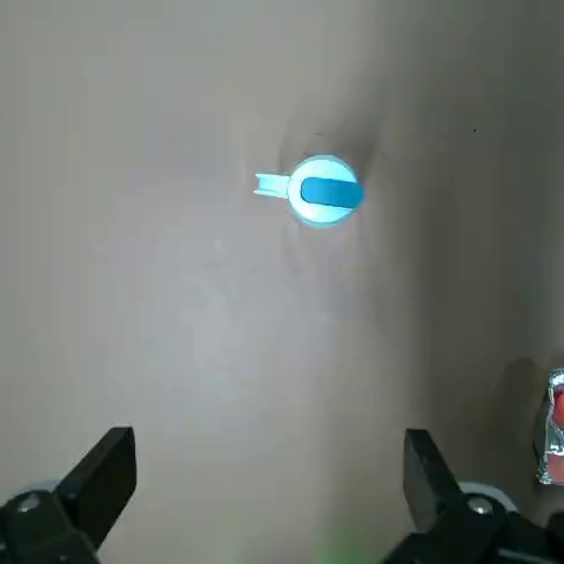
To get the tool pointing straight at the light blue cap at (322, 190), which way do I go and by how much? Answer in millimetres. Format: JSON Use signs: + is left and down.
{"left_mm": -26, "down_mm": -103}
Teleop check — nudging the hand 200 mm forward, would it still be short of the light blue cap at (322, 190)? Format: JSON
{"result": true}
